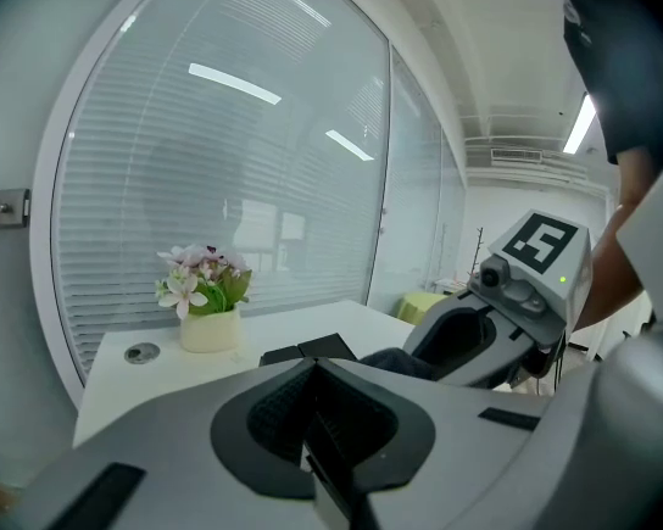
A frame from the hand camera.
| pixel (180, 271) camera distance | 23 centimetres |
| pixel (284, 312) distance from lens | 54 centimetres |
| range to pixel (260, 130) | 40 centimetres |
